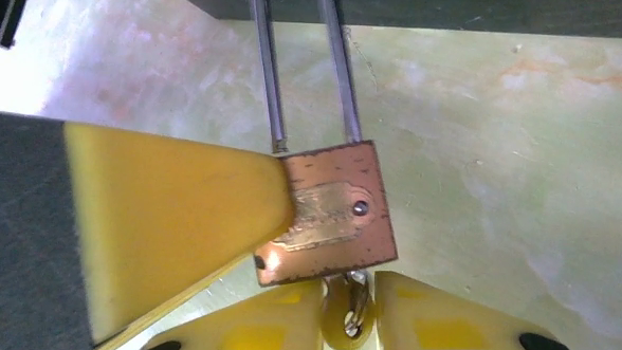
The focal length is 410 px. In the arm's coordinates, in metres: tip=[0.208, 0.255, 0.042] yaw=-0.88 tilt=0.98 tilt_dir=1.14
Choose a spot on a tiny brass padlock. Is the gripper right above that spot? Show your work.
Tiny brass padlock: pixel (340, 234)
Going straight down, the gripper lands at: (349, 293)
Offset right in the image ≈ 0.006 m, after correcting for the viewing angle (in raw pixels, the point is left of the landing spot)
Offset up in the image ≈ 0.011 m
Image right, in the arm's axes = (cos(yaw), sin(yaw)) = (cos(-0.88), sin(-0.88)) = (0.637, -0.771)
Image up, in the arm's axes = (-sin(yaw), cos(yaw)) = (0.771, 0.637)
Move = offset right × image right + offset up × image up = 0.006 × (0.637, -0.771) + 0.011 × (0.771, 0.637) = (0.012, 0.002) m
Goal = tip + move = (0.208, 0.255) + (0.012, 0.002) = (0.220, 0.257) m
Distance to move = √(0.012² + 0.002²) = 0.012 m
Lined up (within 0.02 m)? 0.012 < 0.02, so yes
